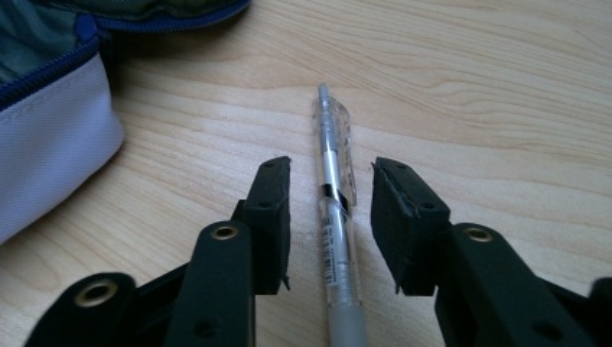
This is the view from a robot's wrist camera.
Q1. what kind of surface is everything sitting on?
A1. It's a light surface with a wood-grain look.

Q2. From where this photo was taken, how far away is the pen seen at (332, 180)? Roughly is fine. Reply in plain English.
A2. About 0.12 metres from the camera.

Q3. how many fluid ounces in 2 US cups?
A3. 2 US cups is 16 US fluid ounces.

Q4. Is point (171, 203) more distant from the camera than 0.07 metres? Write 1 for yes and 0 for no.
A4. 1

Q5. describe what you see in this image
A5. A black two-fingered gripper is open around a clear pen on a pale wood-grain surface, with part of a white and green zippered fabric case or bag at the upper left.

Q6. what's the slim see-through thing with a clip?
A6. a clear retractable pen

